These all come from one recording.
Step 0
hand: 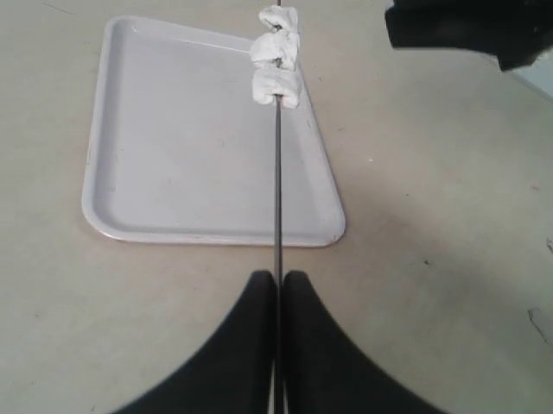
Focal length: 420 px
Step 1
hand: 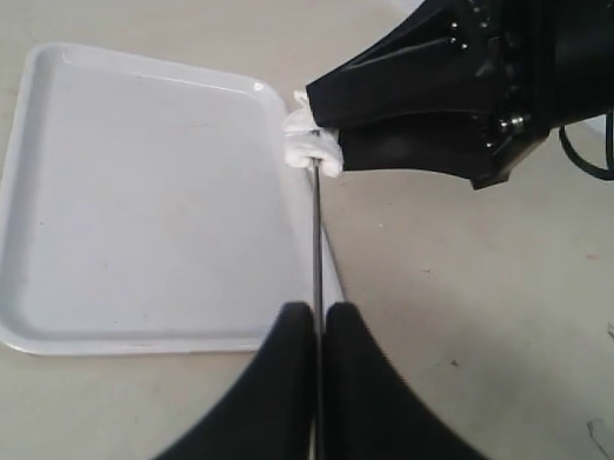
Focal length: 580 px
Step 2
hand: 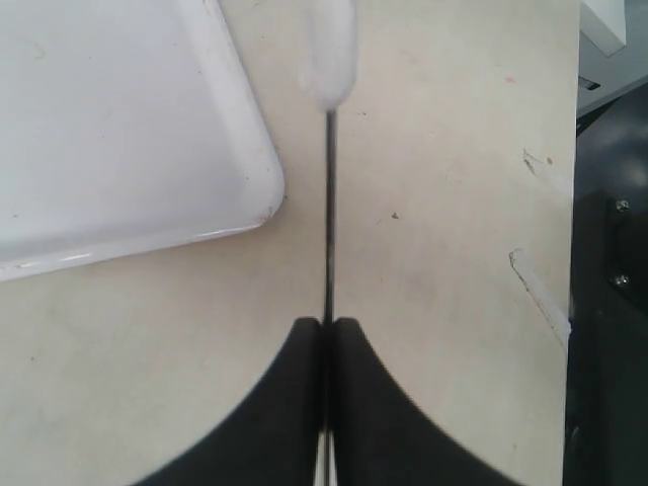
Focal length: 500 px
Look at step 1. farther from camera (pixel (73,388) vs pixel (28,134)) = pixel (28,134)
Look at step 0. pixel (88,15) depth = 16.3 inches
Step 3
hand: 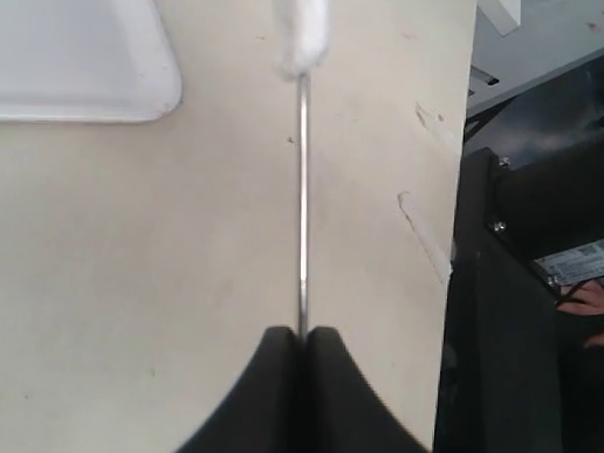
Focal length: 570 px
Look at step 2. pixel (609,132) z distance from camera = 99.8 inches
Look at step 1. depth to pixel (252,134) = 17.8 inches
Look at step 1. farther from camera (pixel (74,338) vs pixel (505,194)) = pixel (505,194)
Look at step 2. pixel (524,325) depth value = 12.6 inches
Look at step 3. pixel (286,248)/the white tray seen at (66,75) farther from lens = pixel (286,248)
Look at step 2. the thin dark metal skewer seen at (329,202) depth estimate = 10.9 inches
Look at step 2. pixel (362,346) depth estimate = 3.9 inches
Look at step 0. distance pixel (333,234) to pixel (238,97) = 6.5 inches
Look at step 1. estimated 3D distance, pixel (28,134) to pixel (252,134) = 6.2 inches
